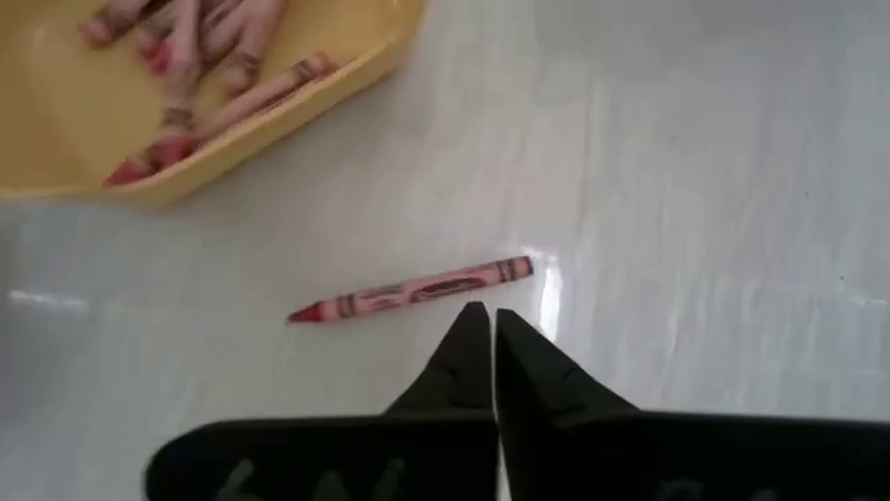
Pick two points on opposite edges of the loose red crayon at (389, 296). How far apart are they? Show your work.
True span ≈ 9.5 cm
Endpoints: (288, 319), (531, 265)
Span in pixels = √((531 − 288)² + (319 − 265)²) = 249 px
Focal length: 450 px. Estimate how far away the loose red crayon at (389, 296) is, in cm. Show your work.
Distance from the camera = focal length × true span / span in pixels = 450 × 9.5 / 249 = 17.2 cm
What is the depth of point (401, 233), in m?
0.18
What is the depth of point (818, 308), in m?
0.19
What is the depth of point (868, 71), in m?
0.21
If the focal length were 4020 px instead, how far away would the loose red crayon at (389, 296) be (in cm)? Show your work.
Distance from the camera = focal length × true span / span in pixels = 4020 × 9.5 / 249 = 153.4 cm
